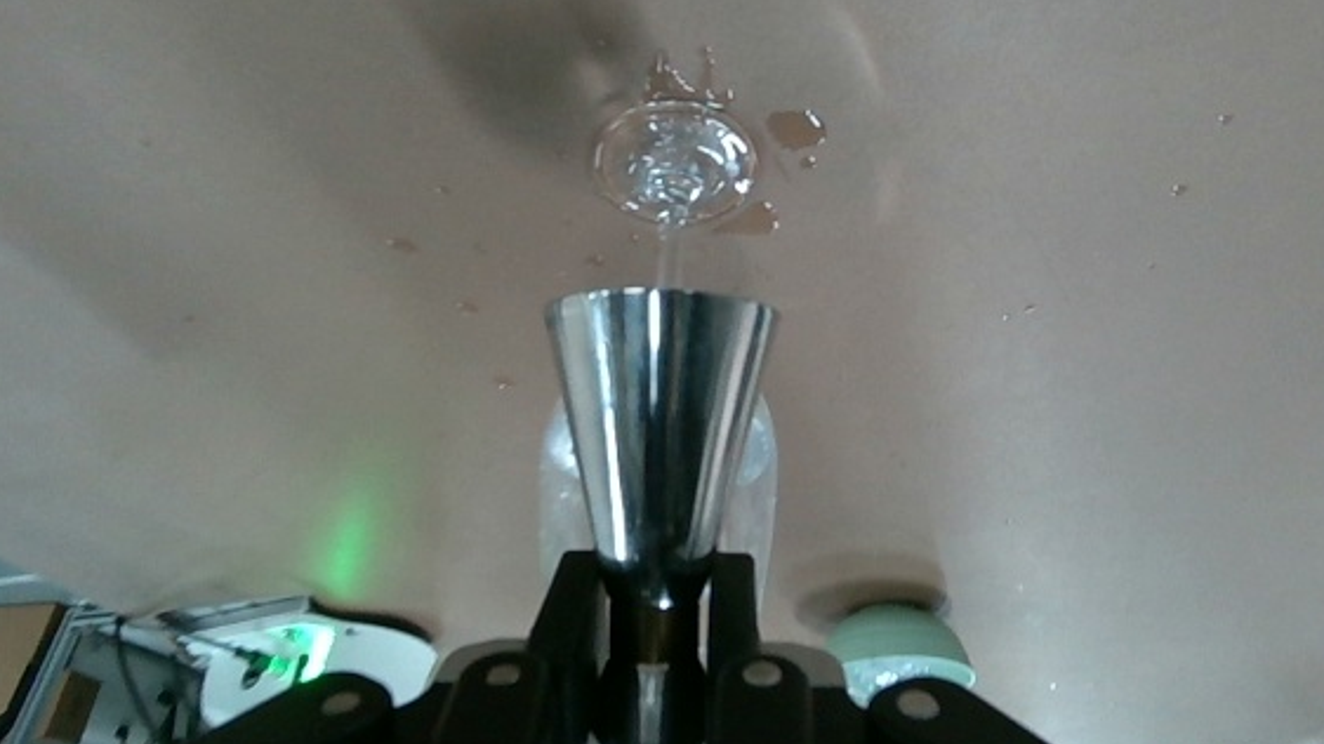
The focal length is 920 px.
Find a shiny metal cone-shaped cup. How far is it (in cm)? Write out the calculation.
Pixel: (660, 368)
Endpoints: (604, 565), (667, 290)
Size in pixels = √((667 − 604)² + (565 − 290)²) = 282 px
Actual size ≈ 4.7 cm
Distance from the camera = focal length × actual size ÷ size in pixels = 920 × 4.7 ÷ 282 = 15.3 cm
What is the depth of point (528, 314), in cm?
47.0
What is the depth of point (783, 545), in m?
0.69
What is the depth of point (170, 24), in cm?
33.3
